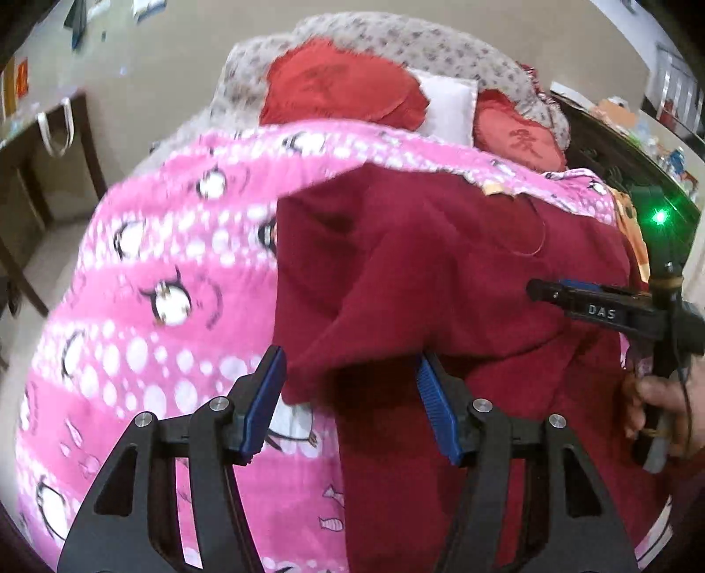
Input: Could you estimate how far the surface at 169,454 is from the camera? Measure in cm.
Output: 6.0 centimetres
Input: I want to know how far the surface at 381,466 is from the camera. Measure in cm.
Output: 13.5 centimetres
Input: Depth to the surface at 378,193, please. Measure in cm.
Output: 21.5 centimetres
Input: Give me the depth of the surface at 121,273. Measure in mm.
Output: 188 millimetres
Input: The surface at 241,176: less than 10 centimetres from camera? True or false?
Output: false
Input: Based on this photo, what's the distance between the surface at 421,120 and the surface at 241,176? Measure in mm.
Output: 503 millimetres
